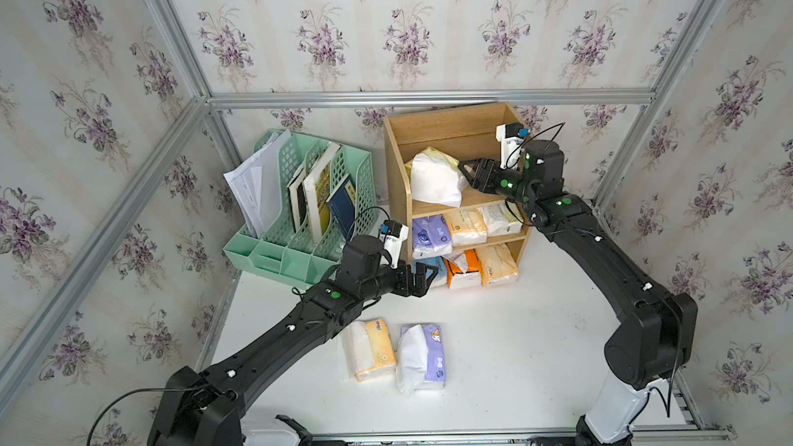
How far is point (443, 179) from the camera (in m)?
0.775
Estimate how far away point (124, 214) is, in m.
0.666
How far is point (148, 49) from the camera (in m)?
0.774
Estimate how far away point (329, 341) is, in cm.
57.3
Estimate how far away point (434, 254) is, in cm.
84.7
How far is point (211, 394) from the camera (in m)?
0.439
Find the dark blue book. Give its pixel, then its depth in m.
(341, 204), 1.022 m
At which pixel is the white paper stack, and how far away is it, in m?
(257, 184), 0.931 m
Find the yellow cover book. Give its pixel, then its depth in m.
(317, 184), 0.914 m
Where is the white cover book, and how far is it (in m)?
(297, 188), 0.974 m
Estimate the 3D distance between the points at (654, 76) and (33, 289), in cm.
135.9
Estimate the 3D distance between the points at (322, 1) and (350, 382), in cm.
88.2
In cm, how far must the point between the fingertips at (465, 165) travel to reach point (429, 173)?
9.5
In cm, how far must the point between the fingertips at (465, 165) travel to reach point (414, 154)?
11.9
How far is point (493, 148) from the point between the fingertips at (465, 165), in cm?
14.8
